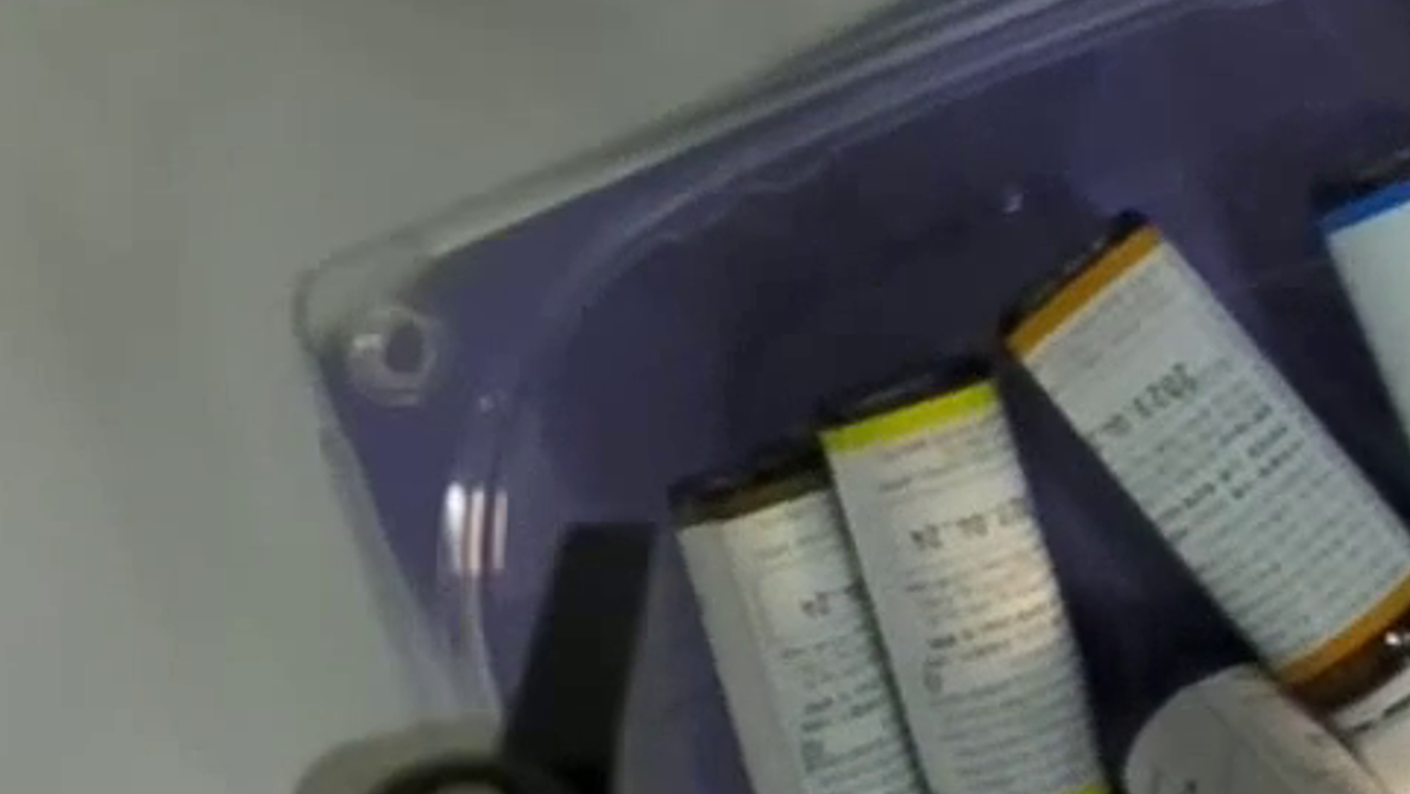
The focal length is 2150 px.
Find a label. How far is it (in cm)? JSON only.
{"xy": [1153, 376], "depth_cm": 26.0}
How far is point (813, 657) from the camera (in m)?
0.28
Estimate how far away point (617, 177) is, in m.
0.30
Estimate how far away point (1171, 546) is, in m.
0.28
